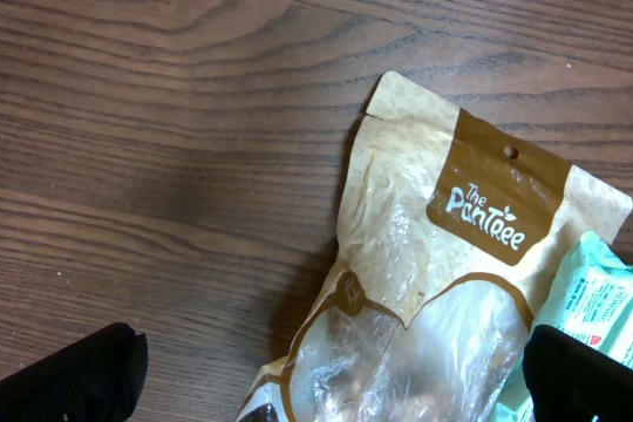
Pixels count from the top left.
1. Once the picture is rotated 180 degrees, which would have the smaller top-origin y pixel value, the teal wipes pack at 618,305 or the brown pouch at 469,209?
A. the teal wipes pack
B. the brown pouch
A.
2. Project the centers of the teal wipes pack at 618,305 and the brown pouch at 469,209 onto the image's horizontal axis. Which end of the resulting interval, left or right, comes from the teal wipes pack at 618,305?
A. right
B. left
A.
3. If the camera swivels sideways, in which direction, left or right, does the teal wipes pack at 618,305 get centred before it is lost?
A. right
B. left
A.
